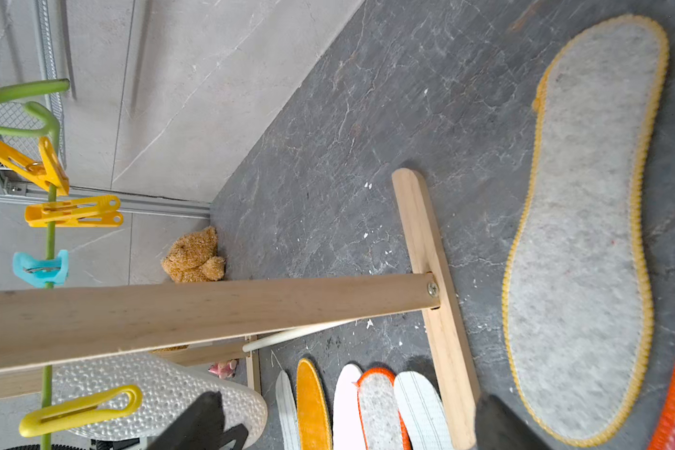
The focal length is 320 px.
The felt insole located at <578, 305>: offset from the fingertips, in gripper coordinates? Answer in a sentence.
The fingertips will meet the felt insole located at <578, 305> after a gripper-frame move of 13.3 cm to the right, 3.7 cm down and 9.0 cm forward.
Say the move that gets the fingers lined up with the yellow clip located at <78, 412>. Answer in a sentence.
To aim the arm at the yellow clip located at <78, 412>, jog it 15.6 cm to the left and 8.1 cm down.
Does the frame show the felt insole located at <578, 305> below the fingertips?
No.
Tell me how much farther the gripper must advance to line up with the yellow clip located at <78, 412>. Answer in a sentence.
Ignoring sideways offset, the yellow clip located at <78, 412> is ahead of the fingertips along the gripper's pointing direction by 5.4 cm.
